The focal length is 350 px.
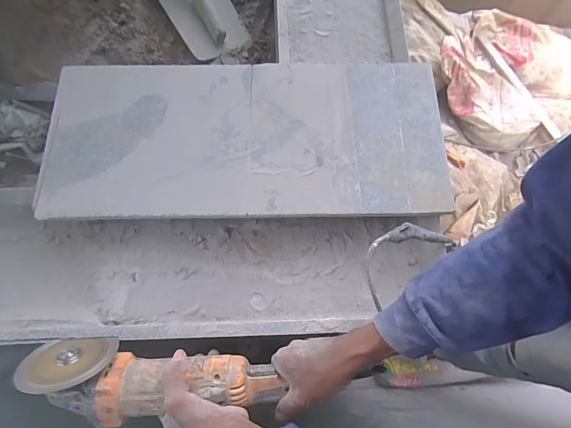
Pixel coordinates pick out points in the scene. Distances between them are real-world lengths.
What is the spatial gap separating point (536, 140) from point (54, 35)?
1.607 metres

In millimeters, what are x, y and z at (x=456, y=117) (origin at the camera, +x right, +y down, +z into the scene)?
(697, -397, 1429)

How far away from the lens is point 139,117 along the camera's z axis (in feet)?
1.740

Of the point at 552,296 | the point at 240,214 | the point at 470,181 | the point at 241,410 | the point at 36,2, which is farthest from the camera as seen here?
the point at 470,181

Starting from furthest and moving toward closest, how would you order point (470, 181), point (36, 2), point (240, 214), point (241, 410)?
1. point (470, 181)
2. point (36, 2)
3. point (240, 214)
4. point (241, 410)

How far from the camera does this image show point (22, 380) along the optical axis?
0.383 meters

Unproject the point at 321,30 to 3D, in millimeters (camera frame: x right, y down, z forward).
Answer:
(67, -342, 653)

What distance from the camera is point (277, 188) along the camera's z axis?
501 mm

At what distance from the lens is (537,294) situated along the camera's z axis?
0.314 metres

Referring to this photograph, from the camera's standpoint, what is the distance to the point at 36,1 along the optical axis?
61.5cm

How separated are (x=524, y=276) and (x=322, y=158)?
0.957 feet

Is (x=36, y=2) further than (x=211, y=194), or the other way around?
(x=36, y=2)

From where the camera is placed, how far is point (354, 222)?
54.0 centimetres

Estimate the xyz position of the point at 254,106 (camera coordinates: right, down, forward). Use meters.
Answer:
(-0.048, -0.167, 0.540)

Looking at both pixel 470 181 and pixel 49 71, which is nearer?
pixel 49 71

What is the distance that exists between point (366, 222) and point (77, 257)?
44.4 centimetres

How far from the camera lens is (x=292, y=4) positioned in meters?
0.655

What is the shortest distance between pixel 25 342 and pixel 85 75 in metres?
0.396

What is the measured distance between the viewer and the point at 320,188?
504mm

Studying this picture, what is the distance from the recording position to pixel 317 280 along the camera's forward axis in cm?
52.1

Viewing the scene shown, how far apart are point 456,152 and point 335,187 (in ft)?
3.626

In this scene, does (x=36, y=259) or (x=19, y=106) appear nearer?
(x=36, y=259)

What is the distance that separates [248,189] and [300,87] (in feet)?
0.612
